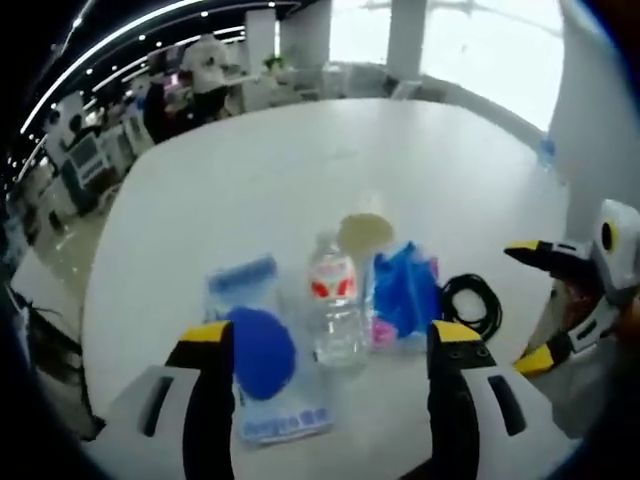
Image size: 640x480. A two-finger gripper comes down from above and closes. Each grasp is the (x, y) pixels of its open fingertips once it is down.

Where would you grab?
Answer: [[347, 212], [347, 247]]

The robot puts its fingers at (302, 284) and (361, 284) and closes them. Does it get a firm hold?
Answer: Yes

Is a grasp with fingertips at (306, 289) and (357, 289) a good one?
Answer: Yes

